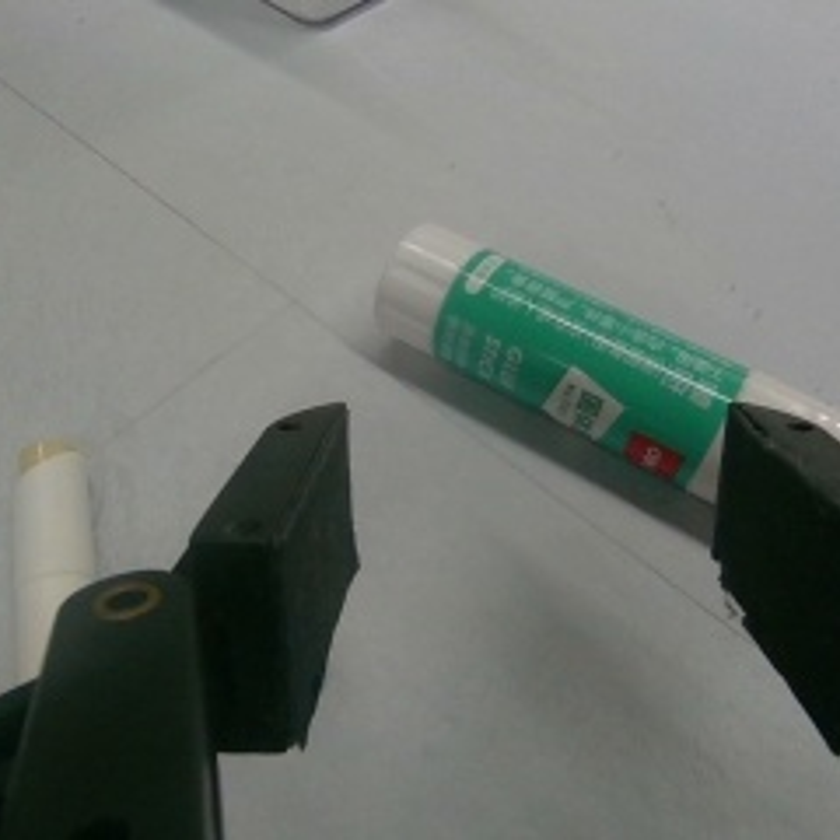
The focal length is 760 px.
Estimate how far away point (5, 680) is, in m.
0.128
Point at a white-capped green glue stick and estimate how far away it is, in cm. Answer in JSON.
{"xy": [579, 358], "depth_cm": 14.0}
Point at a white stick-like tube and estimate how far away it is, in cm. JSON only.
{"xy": [54, 565], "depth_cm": 12.6}
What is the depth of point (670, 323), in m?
0.176
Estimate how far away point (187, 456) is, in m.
0.152
